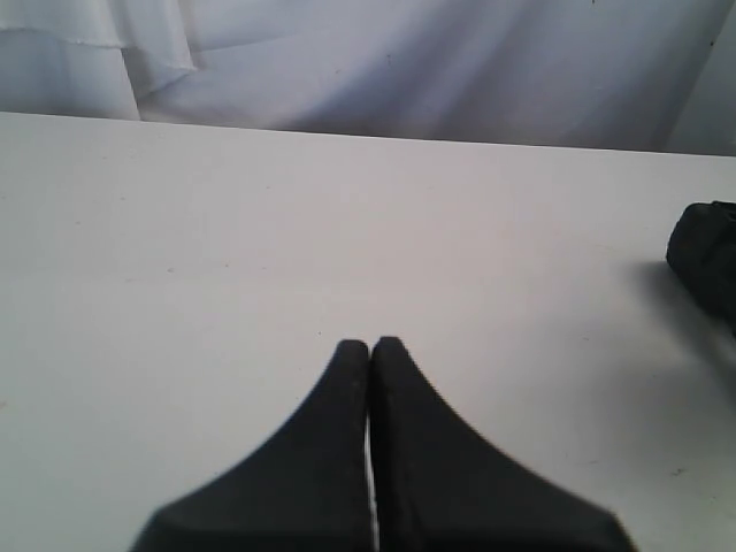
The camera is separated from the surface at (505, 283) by 45.1 cm.
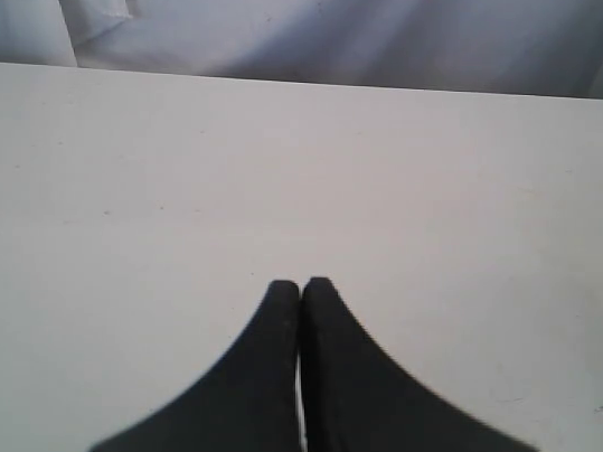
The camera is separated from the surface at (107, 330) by 34.7 cm.
